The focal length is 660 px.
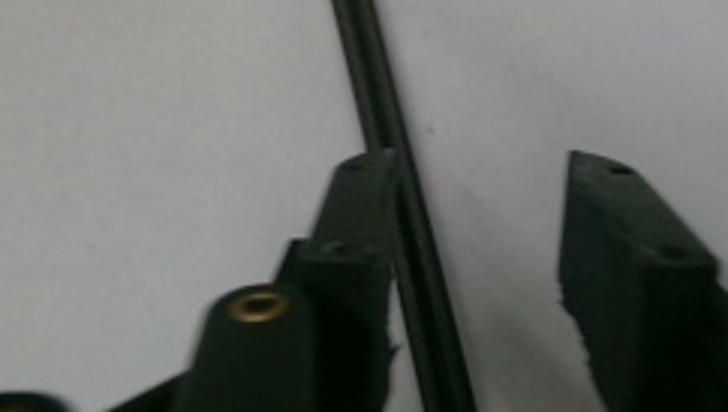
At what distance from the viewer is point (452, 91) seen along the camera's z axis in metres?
0.147

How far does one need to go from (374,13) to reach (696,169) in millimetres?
82

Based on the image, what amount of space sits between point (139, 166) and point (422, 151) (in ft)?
0.212

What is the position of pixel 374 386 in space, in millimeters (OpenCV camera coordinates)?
(1, 20, 76)

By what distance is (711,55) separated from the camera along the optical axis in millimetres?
139

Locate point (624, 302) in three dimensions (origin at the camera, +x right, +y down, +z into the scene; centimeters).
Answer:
(2.9, 1.1, 7.2)

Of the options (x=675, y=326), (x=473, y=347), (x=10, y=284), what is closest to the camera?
(x=675, y=326)

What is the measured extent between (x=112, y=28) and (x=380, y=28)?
0.069 metres

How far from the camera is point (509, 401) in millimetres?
123

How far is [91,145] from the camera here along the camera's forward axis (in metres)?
0.157

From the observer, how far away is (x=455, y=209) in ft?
0.450

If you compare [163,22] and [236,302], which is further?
[163,22]

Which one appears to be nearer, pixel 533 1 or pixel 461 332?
pixel 461 332

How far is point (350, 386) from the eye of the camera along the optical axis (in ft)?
0.249

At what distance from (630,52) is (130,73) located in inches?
4.70

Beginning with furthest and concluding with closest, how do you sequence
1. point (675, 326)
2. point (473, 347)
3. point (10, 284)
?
point (10, 284), point (473, 347), point (675, 326)

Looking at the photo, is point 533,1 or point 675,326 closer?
point 675,326

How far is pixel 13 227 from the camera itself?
153mm

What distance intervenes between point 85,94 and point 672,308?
0.469 ft

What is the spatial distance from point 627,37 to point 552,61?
0.061 feet

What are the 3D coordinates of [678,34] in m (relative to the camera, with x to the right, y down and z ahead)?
(0.072, -0.039, 0.142)

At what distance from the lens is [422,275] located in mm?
132

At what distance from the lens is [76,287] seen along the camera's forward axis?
5.72 inches
